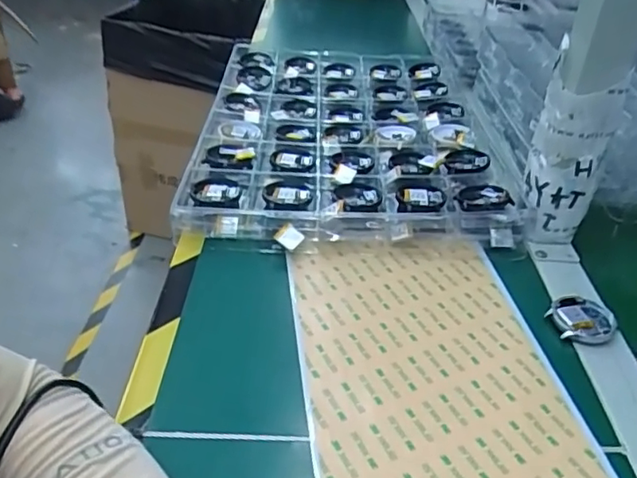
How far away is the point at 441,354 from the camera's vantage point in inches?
15.67

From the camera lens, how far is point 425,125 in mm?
651

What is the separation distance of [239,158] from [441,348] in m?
0.277

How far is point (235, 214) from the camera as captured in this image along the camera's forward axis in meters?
0.481

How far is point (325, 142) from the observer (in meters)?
0.609

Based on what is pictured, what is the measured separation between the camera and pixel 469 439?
0.342m

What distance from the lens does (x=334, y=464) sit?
326 millimetres

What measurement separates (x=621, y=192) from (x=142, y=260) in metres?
1.423

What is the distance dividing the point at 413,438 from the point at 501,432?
5.4 cm

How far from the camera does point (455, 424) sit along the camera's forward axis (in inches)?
13.85

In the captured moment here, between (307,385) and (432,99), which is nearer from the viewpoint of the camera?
(307,385)

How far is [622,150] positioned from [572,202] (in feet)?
0.272

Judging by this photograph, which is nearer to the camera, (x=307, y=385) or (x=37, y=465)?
(x=37, y=465)

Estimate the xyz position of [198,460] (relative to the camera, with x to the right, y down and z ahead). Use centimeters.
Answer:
(-6.7, 12.5, 32.8)

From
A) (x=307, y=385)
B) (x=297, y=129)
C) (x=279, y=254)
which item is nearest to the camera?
(x=307, y=385)

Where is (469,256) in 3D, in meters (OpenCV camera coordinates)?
(0.129, 0.015, 0.492)

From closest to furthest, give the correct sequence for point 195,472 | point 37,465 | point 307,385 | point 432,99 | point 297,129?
point 37,465 → point 195,472 → point 307,385 → point 297,129 → point 432,99

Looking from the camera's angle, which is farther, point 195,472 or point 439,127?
point 439,127

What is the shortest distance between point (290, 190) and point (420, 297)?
16.0 centimetres

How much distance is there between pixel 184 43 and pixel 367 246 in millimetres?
970

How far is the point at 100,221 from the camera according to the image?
1.860 m

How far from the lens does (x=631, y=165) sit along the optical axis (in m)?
0.524

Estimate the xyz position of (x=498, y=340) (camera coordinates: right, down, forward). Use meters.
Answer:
(0.127, 0.071, 0.406)
